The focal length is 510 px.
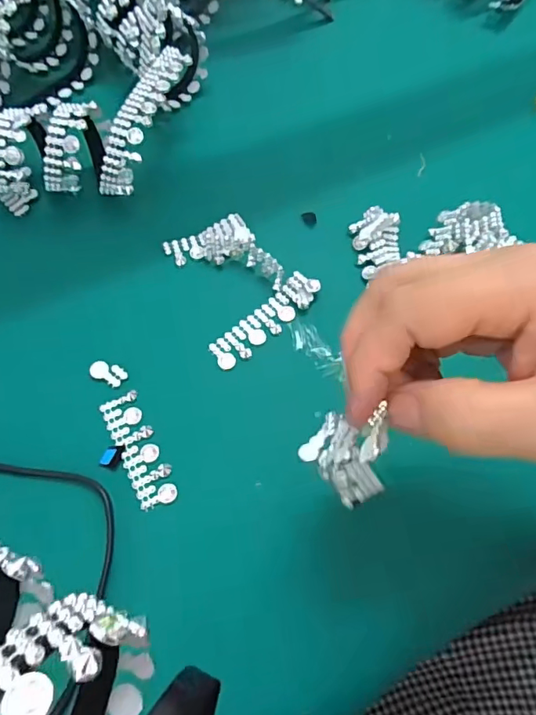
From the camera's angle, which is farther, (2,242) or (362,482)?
(2,242)

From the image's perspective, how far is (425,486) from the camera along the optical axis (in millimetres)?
288

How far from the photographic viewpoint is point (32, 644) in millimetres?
119

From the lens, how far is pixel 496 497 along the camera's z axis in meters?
0.280

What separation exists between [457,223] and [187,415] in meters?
0.206

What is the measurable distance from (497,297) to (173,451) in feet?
0.614

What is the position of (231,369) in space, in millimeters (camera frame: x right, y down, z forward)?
(-21, 7, 299)

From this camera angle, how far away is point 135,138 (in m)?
0.307

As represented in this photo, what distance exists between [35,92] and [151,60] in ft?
0.385

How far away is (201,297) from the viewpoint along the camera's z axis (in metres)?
0.320

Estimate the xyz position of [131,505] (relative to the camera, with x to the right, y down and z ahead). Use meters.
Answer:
(-0.070, 0.075, 0.263)

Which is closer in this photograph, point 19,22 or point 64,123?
point 64,123

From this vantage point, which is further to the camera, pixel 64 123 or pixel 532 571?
pixel 64 123

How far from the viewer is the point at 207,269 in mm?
329

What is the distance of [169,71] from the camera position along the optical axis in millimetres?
337

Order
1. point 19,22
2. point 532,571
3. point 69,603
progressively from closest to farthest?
point 69,603 < point 532,571 < point 19,22

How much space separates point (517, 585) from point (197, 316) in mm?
232

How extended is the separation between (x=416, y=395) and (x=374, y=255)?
184 millimetres

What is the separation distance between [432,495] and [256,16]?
15.85 inches

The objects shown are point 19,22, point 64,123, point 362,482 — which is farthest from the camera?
point 19,22

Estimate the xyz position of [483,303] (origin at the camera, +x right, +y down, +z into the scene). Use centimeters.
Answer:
(6.2, -1.6, 14.7)

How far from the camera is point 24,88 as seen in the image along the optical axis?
39.1 cm

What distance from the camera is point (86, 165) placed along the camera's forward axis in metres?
0.344
